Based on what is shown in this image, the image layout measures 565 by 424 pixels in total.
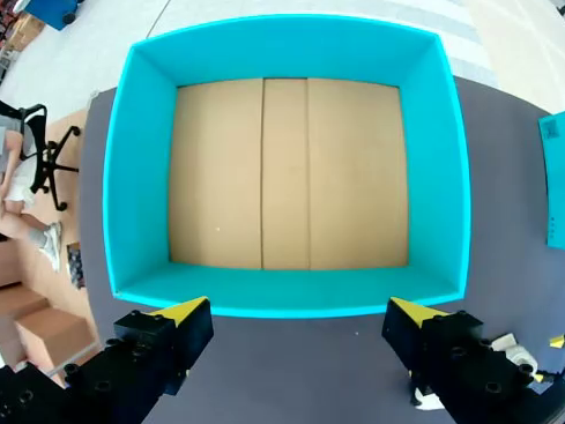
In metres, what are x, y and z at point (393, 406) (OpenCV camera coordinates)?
(0.208, 0.385, 0.330)

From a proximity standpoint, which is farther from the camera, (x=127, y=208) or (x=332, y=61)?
(x=332, y=61)

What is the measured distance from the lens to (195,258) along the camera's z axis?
0.342m

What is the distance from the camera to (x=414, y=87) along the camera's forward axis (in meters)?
0.267

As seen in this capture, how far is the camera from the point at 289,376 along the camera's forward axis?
0.341 meters

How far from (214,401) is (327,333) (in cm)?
26.9

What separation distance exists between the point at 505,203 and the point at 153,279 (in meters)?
0.583

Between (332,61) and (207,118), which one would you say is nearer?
(332,61)

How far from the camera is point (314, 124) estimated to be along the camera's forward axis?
1.078 ft

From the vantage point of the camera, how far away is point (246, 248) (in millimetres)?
337

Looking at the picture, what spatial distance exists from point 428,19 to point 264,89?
431 millimetres

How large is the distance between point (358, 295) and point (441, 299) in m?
0.086

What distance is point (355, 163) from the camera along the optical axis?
32.6cm

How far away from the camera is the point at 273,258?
1.099 feet

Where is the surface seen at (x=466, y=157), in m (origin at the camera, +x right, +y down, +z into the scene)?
(0.180, -0.054, 0.187)

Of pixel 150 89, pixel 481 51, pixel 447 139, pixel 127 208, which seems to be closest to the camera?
pixel 447 139

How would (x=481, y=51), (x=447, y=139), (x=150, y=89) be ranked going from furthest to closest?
(x=481, y=51) → (x=150, y=89) → (x=447, y=139)

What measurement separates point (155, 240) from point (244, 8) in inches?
20.39

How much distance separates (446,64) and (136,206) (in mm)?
398

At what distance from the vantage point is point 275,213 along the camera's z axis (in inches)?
13.16

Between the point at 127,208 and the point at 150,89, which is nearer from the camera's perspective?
the point at 127,208

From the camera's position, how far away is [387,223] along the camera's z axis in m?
0.325

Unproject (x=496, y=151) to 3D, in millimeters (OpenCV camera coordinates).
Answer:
(391, -111, 312)
